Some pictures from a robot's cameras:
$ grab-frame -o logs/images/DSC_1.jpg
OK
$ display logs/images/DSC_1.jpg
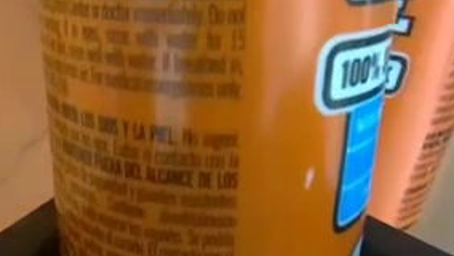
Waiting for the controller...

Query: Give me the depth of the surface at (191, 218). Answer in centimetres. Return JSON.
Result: {"answer_cm": 6.5}
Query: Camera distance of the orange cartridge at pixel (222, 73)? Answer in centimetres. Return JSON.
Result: {"answer_cm": 5.9}
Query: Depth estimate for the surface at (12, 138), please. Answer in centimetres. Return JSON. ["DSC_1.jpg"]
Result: {"answer_cm": 13.2}
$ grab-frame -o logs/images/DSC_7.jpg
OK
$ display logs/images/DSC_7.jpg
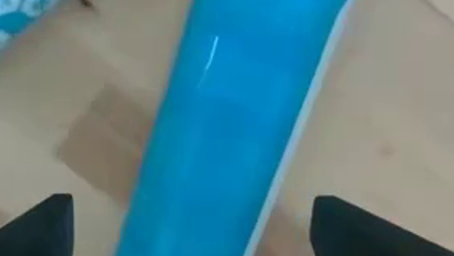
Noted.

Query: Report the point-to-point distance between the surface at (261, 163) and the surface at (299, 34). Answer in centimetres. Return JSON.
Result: {"answer_cm": 4.1}
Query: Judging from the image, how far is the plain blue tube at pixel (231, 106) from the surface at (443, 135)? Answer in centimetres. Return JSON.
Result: {"answer_cm": 9.7}
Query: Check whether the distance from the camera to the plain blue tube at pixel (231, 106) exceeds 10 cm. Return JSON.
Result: {"answer": true}
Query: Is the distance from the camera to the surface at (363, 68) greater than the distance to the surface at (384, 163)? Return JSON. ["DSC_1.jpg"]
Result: {"answer": false}
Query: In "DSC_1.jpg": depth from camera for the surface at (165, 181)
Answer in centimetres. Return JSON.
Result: {"answer_cm": 6.4}
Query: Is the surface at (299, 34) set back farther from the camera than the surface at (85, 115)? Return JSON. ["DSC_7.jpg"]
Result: {"answer": false}
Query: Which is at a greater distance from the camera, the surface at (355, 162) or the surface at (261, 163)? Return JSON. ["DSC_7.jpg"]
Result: {"answer": "surface at (355, 162)"}
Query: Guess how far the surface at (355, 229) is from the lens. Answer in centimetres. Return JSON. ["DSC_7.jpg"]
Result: {"answer_cm": 9.2}
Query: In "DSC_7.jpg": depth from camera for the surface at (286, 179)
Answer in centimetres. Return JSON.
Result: {"answer_cm": 21.3}
